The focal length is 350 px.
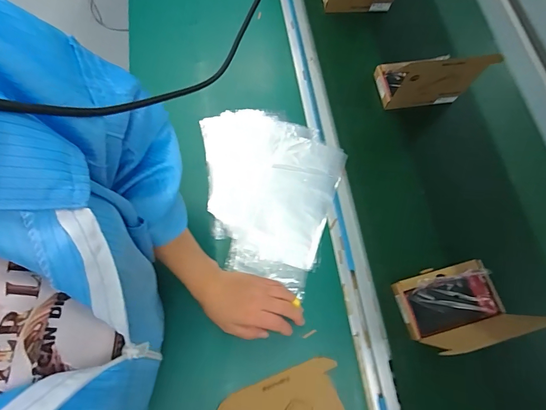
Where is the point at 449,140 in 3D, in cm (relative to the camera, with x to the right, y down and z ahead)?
(36.9, -13.4, 73.2)

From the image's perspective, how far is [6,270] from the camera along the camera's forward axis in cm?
17.8

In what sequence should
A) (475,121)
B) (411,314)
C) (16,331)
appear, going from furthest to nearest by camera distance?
(475,121) → (411,314) → (16,331)

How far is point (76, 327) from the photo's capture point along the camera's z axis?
0.683 feet

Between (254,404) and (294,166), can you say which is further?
(294,166)

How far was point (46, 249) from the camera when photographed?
176mm

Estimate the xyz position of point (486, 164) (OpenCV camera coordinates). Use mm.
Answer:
(440, -84, 722)

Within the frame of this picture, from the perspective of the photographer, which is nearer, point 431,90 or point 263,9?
point 431,90

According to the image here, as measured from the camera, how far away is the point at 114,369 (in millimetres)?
234

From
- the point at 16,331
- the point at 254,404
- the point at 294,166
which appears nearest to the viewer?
the point at 16,331

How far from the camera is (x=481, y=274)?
501 mm

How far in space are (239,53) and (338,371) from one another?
666mm

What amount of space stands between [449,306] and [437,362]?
0.254 feet

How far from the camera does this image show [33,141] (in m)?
0.18

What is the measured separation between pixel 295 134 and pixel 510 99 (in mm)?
400

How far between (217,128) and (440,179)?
50.4 centimetres

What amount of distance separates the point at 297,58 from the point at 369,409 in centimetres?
59.3

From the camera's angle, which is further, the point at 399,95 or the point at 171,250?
the point at 399,95

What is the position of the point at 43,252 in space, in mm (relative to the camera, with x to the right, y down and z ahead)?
(-114, 24, 174)

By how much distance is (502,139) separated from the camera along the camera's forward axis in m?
0.69

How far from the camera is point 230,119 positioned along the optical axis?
59.9 cm

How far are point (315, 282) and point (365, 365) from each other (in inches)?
5.05

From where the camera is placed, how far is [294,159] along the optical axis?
0.58 meters
